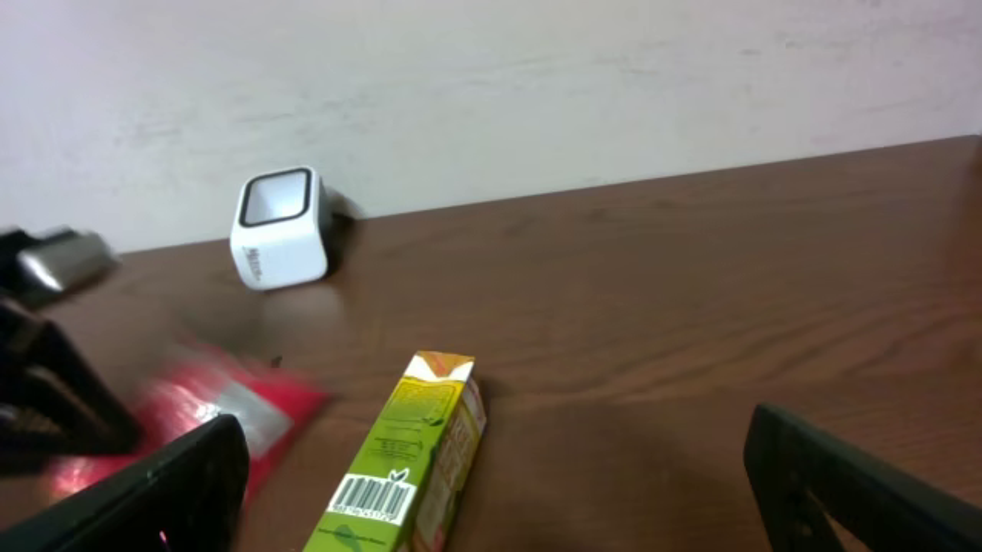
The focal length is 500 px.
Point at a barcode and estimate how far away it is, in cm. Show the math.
Pixel: (370, 497)
Endpoints: (367, 517), (376, 476)
Span in pixels = √((376 − 367)² + (517 − 476)²) = 42 px
Physical span ≈ 1.8 cm
Depth = focal length × physical span ÷ span in pixels = 500 × 1.8 ÷ 42 = 21.4 cm
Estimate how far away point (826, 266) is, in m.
0.404
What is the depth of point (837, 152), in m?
0.587
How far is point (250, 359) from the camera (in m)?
0.414
